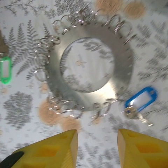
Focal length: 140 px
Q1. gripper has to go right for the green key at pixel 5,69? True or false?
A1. false

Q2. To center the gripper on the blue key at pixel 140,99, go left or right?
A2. Pretty sure it's right.

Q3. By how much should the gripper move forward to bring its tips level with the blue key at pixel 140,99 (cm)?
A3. Close to 9.2 centimetres.

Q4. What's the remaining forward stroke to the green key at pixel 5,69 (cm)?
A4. Approximately 16.1 centimetres.

